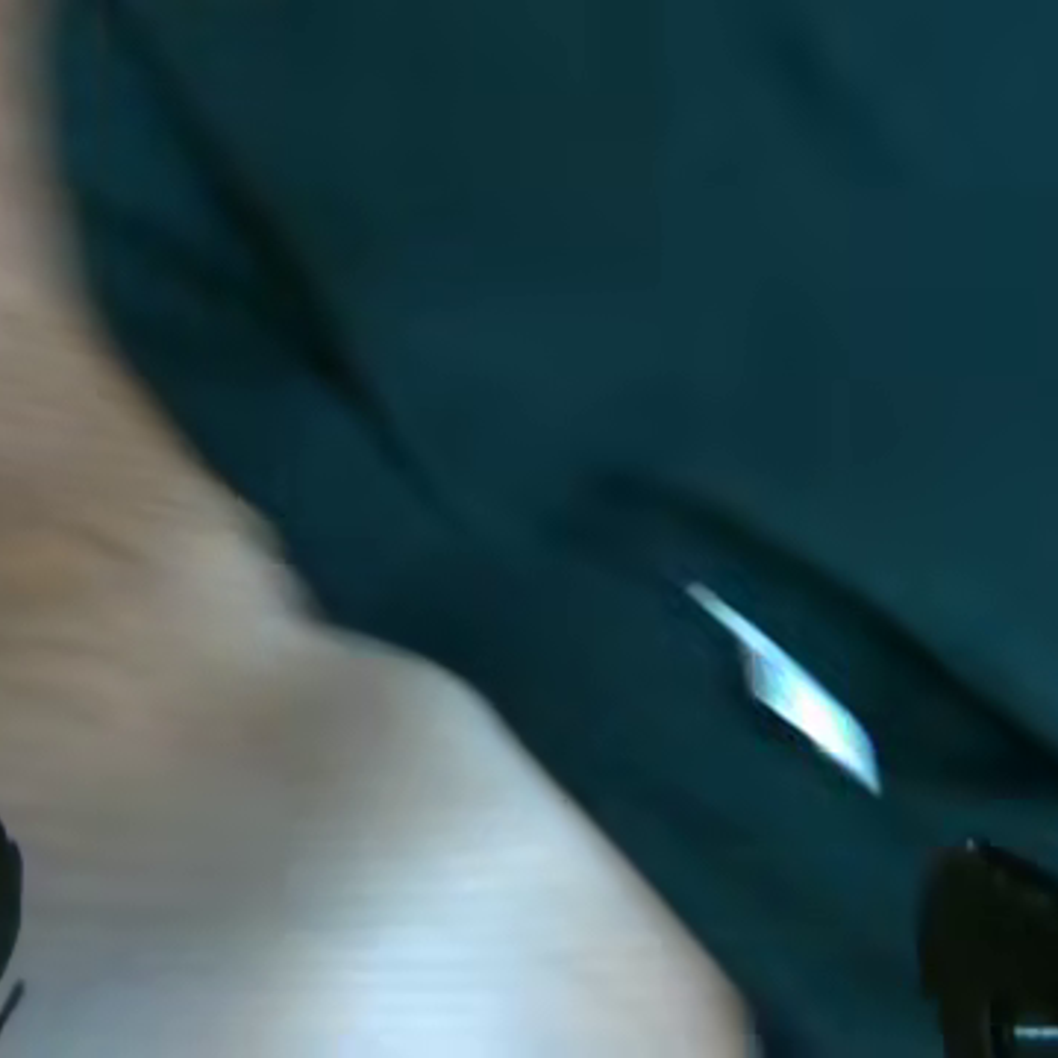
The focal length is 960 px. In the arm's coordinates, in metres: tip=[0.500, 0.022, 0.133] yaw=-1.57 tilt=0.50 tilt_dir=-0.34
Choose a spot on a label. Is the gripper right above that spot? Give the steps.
Label: pixel (783, 692)
Where the gripper would land: (368, 678)
Gap right in the image ~ 0.108 m
Gap up in the image ~ -0.006 m
Image right, in the arm's axes = (cos(yaw), sin(yaw)) = (cos(-1.57), sin(-1.57)) = (0.001, -1.000)
Image up, in the arm's axes = (-sin(yaw), cos(yaw)) = (1.000, 0.001)
Move = gap right * image right + gap up * image up = 0.108 * (0.001, -1.000) + (-0.006) * (1.000, 0.001) = (-0.006, -0.108) m
Target = tip + move = (0.500, 0.022) + (-0.006, -0.108) = (0.494, -0.086) m
Distance to move = sqrt((-0.006)**2 + (-0.108)**2) = 0.108 m
Lined up (within 0.02 m)? 0.108 >= 0.02, so no
